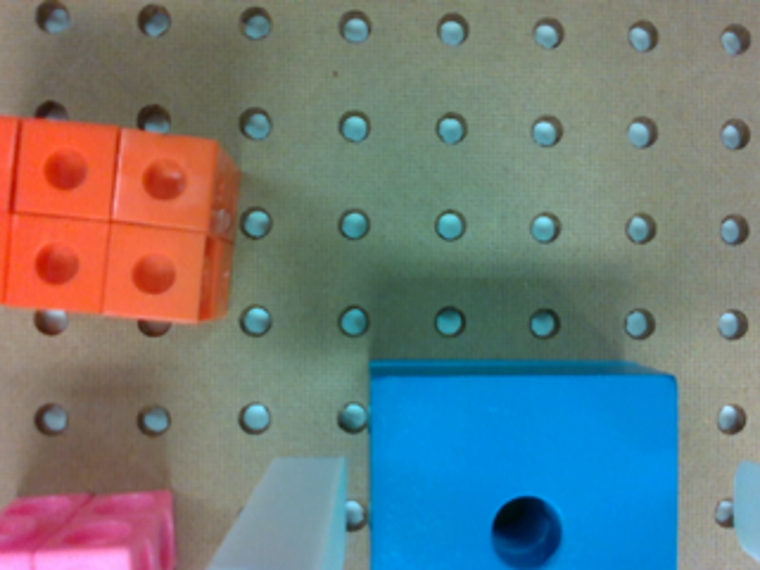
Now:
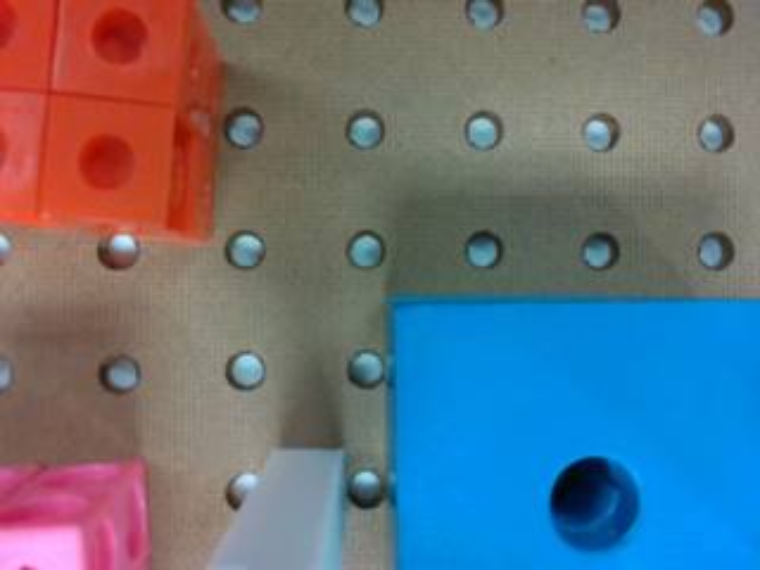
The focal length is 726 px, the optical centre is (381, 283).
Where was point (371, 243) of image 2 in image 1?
[358, 315]
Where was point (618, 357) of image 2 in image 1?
[546, 419]
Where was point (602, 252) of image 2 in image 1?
[546, 323]
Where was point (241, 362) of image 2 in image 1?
[251, 410]
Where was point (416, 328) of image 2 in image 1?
[388, 396]
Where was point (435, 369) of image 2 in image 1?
[402, 428]
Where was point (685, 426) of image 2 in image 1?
[598, 474]
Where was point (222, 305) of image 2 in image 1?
[236, 365]
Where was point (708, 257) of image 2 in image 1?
[634, 328]
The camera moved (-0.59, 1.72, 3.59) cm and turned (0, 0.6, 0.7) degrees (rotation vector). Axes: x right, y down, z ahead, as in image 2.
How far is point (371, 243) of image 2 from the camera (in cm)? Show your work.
In image 1: (358, 315)
Lens distortion: small
Corrected for the turn = (358, 315) rotated by (0, -0.6, -0.7) degrees = (351, 315)
Parallax in y = 315 - 243 = 72 px
Pixels from centre = 315 - 283 = 32 px
Depth = (focal length * move down - pixels from centre * move ahead) / parallax = (726 * 1.72 - 32 * 3.59) / 72 = (1248.72 - 114.88) / 72 = 1133.84 / 72 = 15.7 cm
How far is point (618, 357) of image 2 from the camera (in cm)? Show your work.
In image 1: (546, 419)
Lens distortion: small
Corrected for the turn = (546, 419) rotated by (0, -0.6, -0.7) degrees = (540, 417)
Parallax in x = 540 - 618 = -78 px
Pixels from centre = 540 - 381 = 159 px
Depth = (focal length * move right - pixels from centre * move ahead) / parallax = (726 * (-0.59) - 159 * 3.59) / (-78) = (-428.34 - 570.81) / (-78) = -999.15 / (-78) = 12.8 cm
